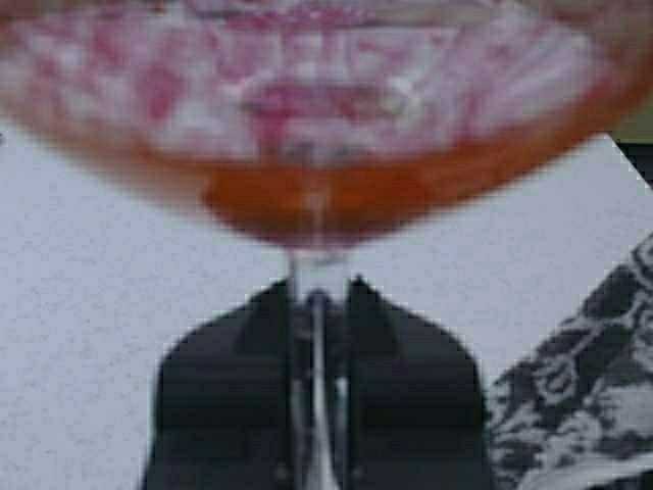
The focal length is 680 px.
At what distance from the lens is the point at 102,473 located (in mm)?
243

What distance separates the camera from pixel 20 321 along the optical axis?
13.42 inches

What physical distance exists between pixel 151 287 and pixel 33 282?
0.070 meters

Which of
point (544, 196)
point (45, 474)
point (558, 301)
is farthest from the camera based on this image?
point (544, 196)

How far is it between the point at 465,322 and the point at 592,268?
9.9 centimetres

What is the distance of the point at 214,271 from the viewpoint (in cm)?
38.8

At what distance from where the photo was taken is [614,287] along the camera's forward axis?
28.7cm

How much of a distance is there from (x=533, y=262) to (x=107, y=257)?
253 mm

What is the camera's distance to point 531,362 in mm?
269

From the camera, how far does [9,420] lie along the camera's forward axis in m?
0.271

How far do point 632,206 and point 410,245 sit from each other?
16.9cm

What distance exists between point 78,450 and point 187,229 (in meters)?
0.211

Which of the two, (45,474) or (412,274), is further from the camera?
(412,274)

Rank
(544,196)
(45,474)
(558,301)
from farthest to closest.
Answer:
(544,196) → (558,301) → (45,474)

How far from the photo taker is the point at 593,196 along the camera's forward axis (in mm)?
481

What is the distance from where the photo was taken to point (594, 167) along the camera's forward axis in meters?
0.537

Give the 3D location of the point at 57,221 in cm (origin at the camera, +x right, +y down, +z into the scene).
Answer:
(-18.4, -2.8, 45.9)

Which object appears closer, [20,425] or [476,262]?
[20,425]

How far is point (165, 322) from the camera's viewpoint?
13.27 inches

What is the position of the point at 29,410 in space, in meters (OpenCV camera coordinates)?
(-0.122, 0.062, 0.276)

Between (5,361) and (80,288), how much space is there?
7.1cm

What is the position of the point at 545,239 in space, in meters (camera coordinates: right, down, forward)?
(0.136, -0.014, 0.417)

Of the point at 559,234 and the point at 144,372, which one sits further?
the point at 559,234
